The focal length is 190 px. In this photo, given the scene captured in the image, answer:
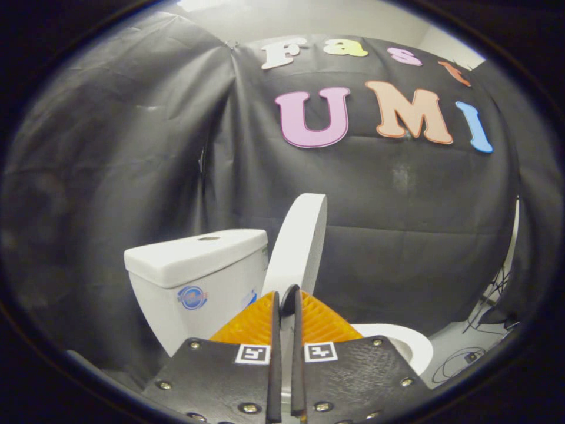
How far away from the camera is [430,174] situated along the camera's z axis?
558mm

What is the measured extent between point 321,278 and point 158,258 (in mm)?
628

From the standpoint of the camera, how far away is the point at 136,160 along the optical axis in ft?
1.44

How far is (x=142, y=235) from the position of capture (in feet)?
1.53

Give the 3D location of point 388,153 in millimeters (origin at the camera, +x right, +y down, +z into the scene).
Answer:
(393, -256, 616)

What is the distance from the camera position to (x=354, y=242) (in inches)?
26.15

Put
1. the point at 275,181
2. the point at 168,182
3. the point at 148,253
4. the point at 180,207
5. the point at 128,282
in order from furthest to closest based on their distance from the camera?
1. the point at 275,181
2. the point at 180,207
3. the point at 168,182
4. the point at 128,282
5. the point at 148,253

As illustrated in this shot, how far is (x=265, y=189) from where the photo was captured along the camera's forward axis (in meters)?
0.79

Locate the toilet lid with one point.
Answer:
(301, 242)

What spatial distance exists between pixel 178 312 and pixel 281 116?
86.1 centimetres

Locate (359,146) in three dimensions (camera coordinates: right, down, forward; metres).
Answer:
(0.291, -0.286, 0.654)

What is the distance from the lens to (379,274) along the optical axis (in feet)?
2.06

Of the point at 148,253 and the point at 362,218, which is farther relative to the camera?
the point at 362,218

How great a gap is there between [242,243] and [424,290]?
0.73 meters

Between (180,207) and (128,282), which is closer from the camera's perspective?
(128,282)

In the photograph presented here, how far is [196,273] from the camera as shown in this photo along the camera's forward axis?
0.796 feet

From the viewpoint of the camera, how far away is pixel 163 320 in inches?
8.44

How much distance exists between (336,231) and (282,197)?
26.1 centimetres
